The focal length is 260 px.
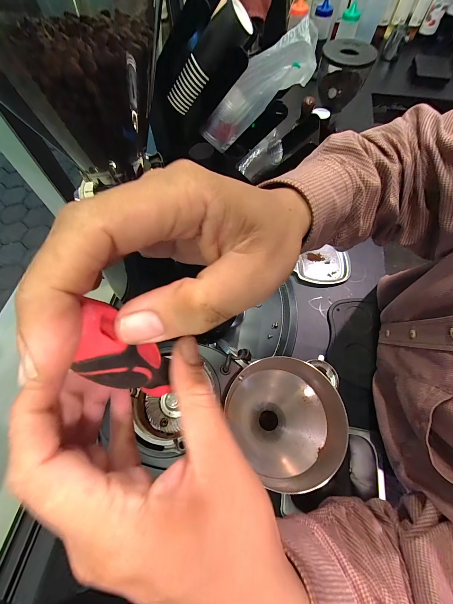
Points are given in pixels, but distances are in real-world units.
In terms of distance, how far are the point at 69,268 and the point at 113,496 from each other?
0.289 feet

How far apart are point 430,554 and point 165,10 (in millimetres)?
1017

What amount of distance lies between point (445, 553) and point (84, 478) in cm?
30.2

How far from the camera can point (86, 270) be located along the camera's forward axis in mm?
74

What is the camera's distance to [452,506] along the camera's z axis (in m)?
0.234

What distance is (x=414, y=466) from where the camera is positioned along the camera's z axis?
0.999 feet

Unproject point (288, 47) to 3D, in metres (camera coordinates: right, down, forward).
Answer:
(0.097, -0.403, 0.406)

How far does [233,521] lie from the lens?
0.115 meters

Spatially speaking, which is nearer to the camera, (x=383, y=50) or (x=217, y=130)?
(x=217, y=130)

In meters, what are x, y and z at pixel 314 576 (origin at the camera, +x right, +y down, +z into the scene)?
(0.050, 0.157, 0.147)

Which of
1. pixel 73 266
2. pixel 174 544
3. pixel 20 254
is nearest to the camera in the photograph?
pixel 73 266

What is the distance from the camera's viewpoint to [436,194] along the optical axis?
10.35 inches

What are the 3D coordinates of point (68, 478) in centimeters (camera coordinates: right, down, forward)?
(-5.9, 6.6, 9.6)

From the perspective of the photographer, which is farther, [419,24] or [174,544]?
[419,24]

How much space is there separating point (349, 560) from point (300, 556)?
6.0 cm

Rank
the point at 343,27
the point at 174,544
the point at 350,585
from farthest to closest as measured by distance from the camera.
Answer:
1. the point at 343,27
2. the point at 350,585
3. the point at 174,544

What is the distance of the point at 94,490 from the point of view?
9.7 cm

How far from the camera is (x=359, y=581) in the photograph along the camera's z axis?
171mm

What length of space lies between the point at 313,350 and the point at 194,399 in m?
0.485

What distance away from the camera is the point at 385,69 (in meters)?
1.080

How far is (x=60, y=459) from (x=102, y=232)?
9.0 cm

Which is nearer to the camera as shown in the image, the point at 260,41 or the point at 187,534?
the point at 187,534

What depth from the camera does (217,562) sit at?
10.5 centimetres
